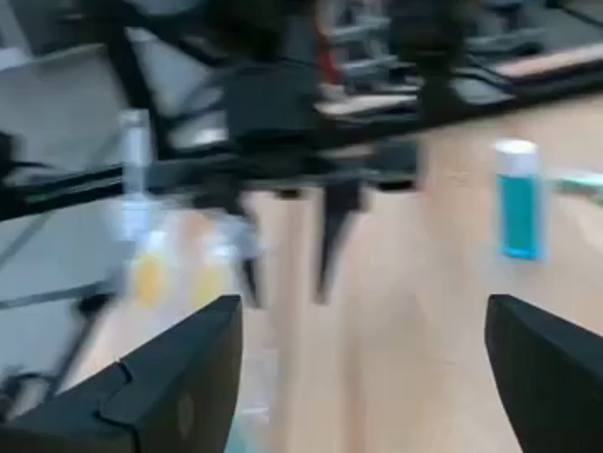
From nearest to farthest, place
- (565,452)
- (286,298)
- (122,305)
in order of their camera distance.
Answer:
(565,452) → (286,298) → (122,305)

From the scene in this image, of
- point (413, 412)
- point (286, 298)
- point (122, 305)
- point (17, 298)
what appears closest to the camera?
point (413, 412)

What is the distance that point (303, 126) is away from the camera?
293 millimetres

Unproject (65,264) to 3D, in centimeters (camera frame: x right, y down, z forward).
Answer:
(-105.4, 17.2, 243.4)

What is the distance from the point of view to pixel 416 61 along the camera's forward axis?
24.72 inches

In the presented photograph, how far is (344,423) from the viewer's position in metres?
0.329

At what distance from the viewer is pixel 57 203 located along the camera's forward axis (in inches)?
29.33

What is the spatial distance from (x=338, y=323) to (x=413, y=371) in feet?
0.249

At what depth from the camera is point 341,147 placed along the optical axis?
26.78 inches

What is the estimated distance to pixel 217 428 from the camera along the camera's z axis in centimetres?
8.8

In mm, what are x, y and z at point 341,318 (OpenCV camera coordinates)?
(31, 70, 411)

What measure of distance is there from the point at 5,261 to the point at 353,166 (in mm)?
2715

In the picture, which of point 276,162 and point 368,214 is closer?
point 276,162

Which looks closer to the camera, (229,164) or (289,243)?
(229,164)

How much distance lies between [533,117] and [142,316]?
47.8 centimetres

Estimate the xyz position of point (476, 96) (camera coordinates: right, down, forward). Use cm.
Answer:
(21.3, -15.8, 65.2)

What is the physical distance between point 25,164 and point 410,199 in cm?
54.5

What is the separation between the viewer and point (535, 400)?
0.283 ft

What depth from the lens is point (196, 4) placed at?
0.287 m

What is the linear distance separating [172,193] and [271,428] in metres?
0.161

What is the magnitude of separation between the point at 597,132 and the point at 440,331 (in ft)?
1.061

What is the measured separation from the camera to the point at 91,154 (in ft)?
10.338

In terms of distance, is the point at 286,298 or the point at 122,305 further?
the point at 122,305
